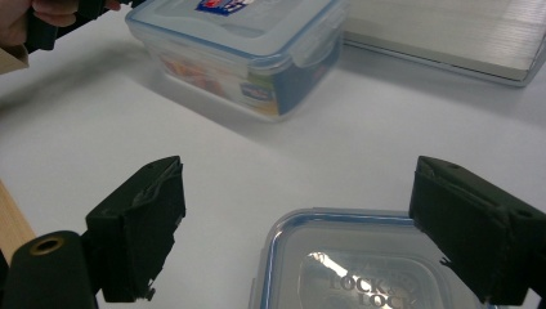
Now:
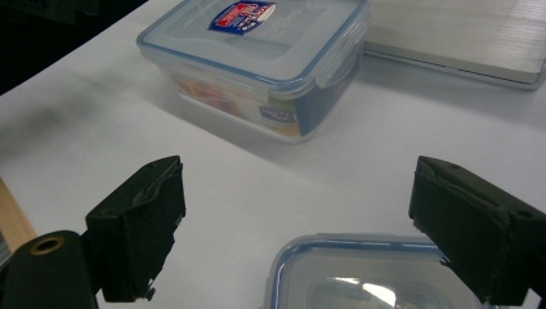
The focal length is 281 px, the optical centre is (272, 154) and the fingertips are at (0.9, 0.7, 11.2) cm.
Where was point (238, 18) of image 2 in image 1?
[225, 1]
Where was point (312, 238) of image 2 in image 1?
[308, 212]
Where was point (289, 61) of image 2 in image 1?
[269, 39]
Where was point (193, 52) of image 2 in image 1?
[180, 29]
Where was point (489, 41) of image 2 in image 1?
[481, 39]
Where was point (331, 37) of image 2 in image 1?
[310, 21]
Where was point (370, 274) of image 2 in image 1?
[365, 247]
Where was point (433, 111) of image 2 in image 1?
[419, 101]
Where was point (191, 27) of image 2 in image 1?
[179, 7]
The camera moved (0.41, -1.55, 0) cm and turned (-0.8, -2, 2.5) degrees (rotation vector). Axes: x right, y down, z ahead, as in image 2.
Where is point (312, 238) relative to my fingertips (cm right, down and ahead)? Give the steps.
In image 1: (308, 212)
Lens distortion: small
Without the rotation = (308, 212) rotated by (0.8, 2, -2.5) degrees = (320, 206)
Parallax in y = 206 - 238 = -32 px
Pixels from centre = 206 - 154 = 52 px
Depth = (focal length * move down - pixels from centre * move ahead) / parallax = (281 * (-1.55) - 52 * 0) / (-32) = (-435.55 - 0) / (-32) = -435.55 / (-32) = 13.6 cm
Right of the camera = (x - centre x) * depth / focal length = (312 - 272) * 13.6 / 281 = 1.9 cm
Down from the camera = (y - centre y) * depth / focal length = (238 - 154) * 13.6 / 281 = 4.1 cm
Offset = (right, down, depth) - fingertips = (1.9, 4.1, 13.6) - (0.9, 0.7, 11.2) = (1.0, 3.4, 2.4) cm
Between the fingers? no
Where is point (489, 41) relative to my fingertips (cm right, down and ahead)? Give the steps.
In image 1: (481, 39)
Lens distortion: small, but the parallax is too slight for a reliable depth
Estimated depth ~ 23.5 cm
Right of the camera ~ 18.4 cm
Down from the camera ~ -9.5 cm
Offset = (right, down, depth) - fingertips = (18.4, -9.5, 23.5) - (0.9, 0.7, 11.2) = (17.5, -10.2, 12.3) cm
Between the fingers? no
